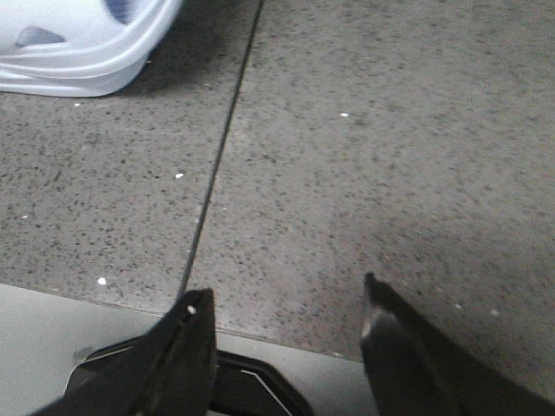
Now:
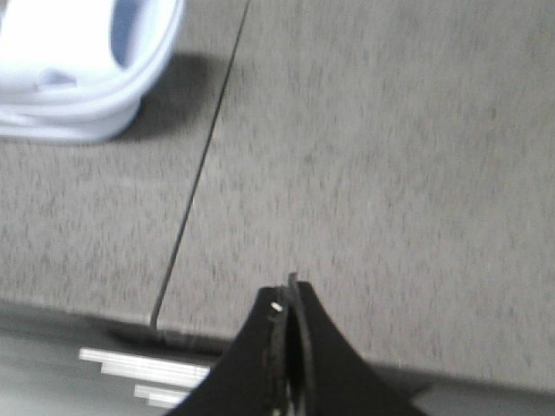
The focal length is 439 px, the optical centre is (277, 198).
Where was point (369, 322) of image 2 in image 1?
hidden
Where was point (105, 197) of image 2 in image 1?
[117, 170]
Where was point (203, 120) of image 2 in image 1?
[230, 64]
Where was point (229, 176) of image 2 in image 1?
[261, 146]
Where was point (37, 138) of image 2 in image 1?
[36, 91]
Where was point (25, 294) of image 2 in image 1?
[40, 286]
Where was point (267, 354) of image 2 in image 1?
on the gripper
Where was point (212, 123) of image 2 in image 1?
[241, 71]
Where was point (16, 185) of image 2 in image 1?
[19, 152]
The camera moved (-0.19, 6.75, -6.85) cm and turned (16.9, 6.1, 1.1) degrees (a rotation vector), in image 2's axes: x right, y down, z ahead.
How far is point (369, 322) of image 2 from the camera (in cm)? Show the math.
In image 1: hidden, so can't triangulate
Depth ≈ 28.8 cm
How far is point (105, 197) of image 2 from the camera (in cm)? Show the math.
In image 1: (117, 170)
Lens distortion: small
Corrected for the turn = (117, 170) rotated by (-16.9, -6.1, -1.1) degrees = (57, 307)
Parallax in y = 307 - 197 = 110 px
Pixels from centre = 307 - 198 = 109 px
Depth = (focal length × move down - pixels from centre × move ahead) / parallax = (439 × 6.75 - 109 × (-6.85)) / 110 = (2963.25 - (-746.65)) / 110 = 3709.9 / 110 = 33.7 cm
